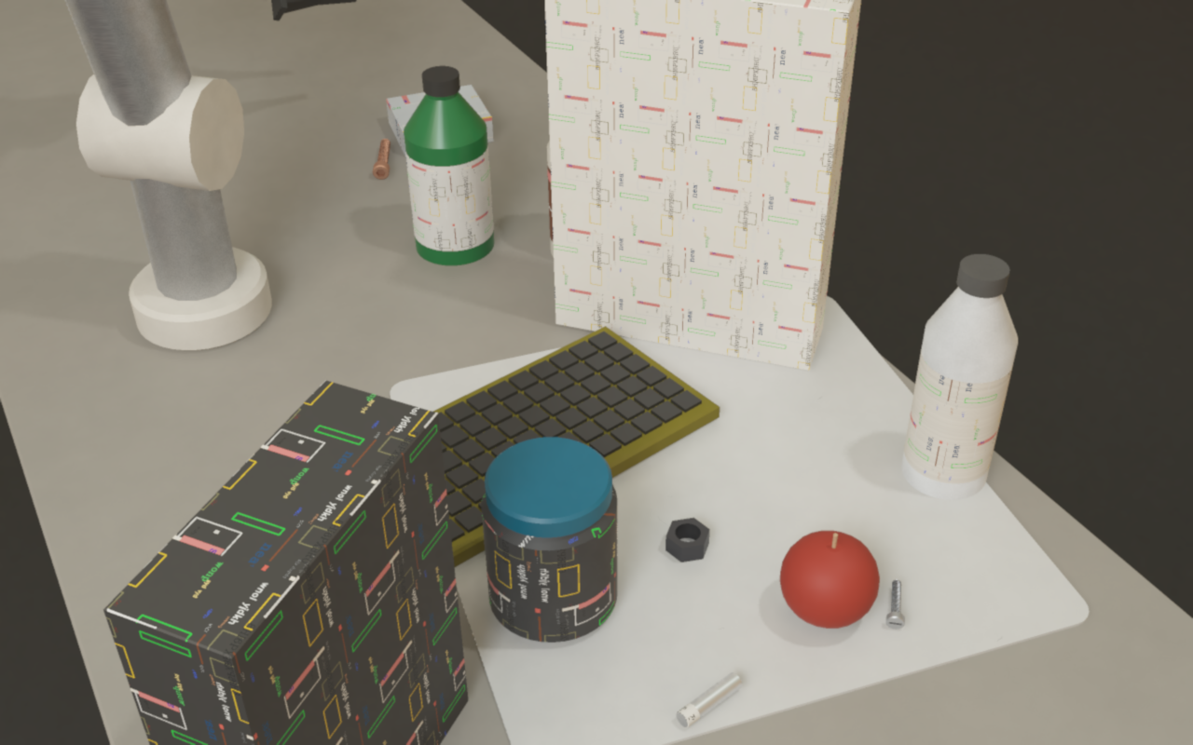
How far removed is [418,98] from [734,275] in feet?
1.58

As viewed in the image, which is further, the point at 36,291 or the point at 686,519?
the point at 36,291

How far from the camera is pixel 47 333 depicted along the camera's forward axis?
1.08 meters

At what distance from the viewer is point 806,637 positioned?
2.713ft

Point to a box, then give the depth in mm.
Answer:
(307, 592), 582 mm

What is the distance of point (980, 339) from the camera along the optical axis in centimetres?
84.5

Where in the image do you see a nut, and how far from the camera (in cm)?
[687,532], 89.1 cm

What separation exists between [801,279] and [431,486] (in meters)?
0.41

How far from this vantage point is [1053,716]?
30.77 inches

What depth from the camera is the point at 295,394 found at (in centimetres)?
102.1

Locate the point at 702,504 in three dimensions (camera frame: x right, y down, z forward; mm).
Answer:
(72, 90, 920)

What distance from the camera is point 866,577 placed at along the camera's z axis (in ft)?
2.64

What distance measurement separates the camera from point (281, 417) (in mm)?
1000

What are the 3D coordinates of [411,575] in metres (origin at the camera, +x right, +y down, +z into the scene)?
(-0.092, 0.101, 0.676)

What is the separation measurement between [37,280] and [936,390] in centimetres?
74.7

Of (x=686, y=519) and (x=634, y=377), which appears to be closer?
(x=686, y=519)

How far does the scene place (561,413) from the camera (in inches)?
38.41

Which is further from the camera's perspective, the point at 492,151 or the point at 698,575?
the point at 492,151

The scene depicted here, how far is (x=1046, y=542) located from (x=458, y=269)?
1.732 feet
